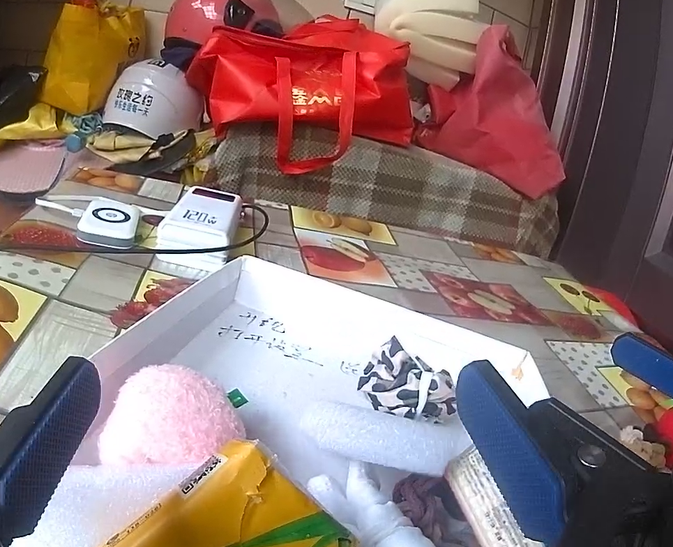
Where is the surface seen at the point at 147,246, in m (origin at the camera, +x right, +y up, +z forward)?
(-0.182, 0.025, 0.388)

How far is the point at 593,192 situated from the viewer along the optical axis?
86.8 cm

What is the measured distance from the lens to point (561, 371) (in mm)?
399

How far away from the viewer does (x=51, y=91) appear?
2.197 ft

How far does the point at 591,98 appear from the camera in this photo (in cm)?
82.9

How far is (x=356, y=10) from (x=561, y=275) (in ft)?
2.631

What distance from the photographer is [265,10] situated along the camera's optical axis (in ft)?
2.510

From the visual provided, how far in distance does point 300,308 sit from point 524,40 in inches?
46.91

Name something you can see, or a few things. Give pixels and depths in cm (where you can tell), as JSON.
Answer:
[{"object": "white charger", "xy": [107, 224], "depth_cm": 37.9}, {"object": "black-and-white scrunchie", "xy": [405, 384], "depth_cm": 25.6}, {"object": "white foam block", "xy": [381, 432]}, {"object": "white foam tray", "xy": [171, 311], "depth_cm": 24.7}, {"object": "pink plush ball", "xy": [164, 418], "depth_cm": 15.6}, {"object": "power bank", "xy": [199, 216], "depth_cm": 40.9}]

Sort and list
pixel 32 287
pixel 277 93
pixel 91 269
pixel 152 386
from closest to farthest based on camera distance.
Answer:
pixel 152 386 < pixel 32 287 < pixel 91 269 < pixel 277 93

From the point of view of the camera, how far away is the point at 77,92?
683 mm

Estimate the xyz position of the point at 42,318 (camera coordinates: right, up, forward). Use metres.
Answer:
(-0.197, -0.034, 0.240)

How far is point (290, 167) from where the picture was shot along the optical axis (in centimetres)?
73.6

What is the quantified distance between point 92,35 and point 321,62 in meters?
0.449

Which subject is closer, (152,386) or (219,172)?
(152,386)

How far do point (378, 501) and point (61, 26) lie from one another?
0.876 metres

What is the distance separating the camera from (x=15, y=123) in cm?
64.0

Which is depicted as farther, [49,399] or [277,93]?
[277,93]
